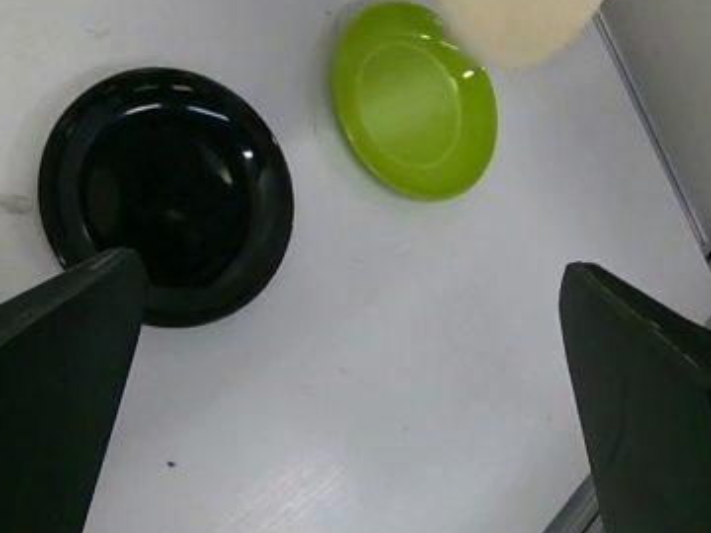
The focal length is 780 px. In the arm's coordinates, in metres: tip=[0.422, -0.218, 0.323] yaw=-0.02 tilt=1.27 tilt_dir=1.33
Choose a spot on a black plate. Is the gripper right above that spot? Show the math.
Black plate: at (162, 166)
Going straight down, the gripper lands at: (11, 369)
Gap right in the picture ≈ 0.062 m
Gap up in the picture ≈ 0.117 m
Picture right, in the arm's axes = (cos(yaw), sin(yaw)) = (cos(-0.02), sin(-0.02)) = (1.000, -0.020)
Picture up, in the arm's axes = (-sin(yaw), cos(yaw)) = (0.020, 1.000)
Move = gap right × picture right + gap up × picture up = 0.062 × (1.000, -0.020) + 0.117 × (0.020, 1.000) = (0.064, 0.116) m
New position = tip + move = (0.422, -0.218) + (0.064, 0.116) = (0.486, -0.102) m
Distance to move = √(0.064² + 0.116²) = 0.132 m
Lined up (within 0.02 m)? 0.132 ≥ 0.02, so no
